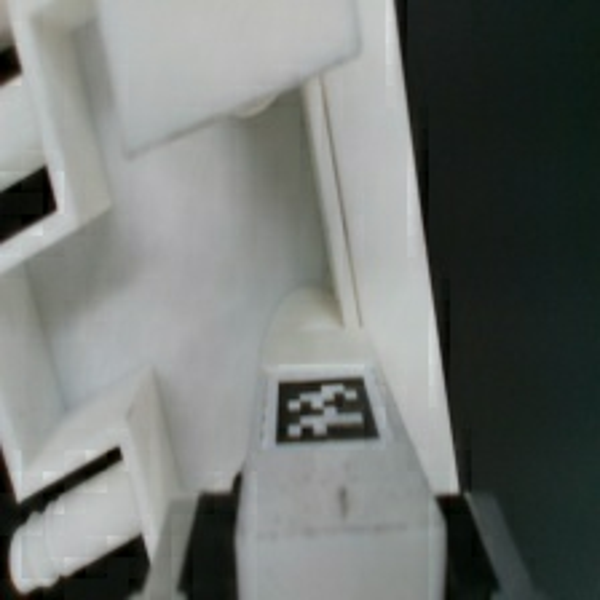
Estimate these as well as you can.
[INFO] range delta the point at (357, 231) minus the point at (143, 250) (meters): -0.02
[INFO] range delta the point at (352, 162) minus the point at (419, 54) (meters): -0.02
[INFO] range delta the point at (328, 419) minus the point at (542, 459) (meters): -0.09
